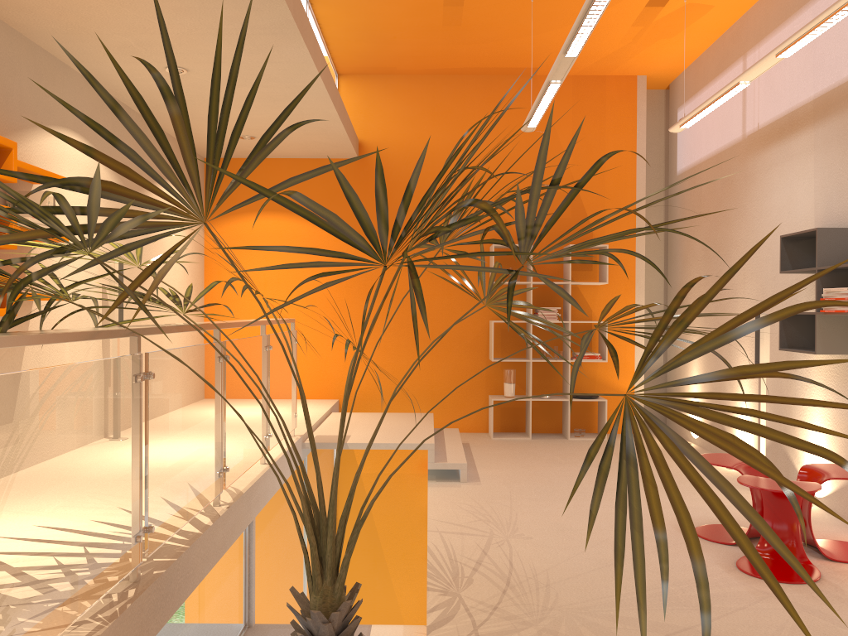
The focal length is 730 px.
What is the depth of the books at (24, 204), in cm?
419.9
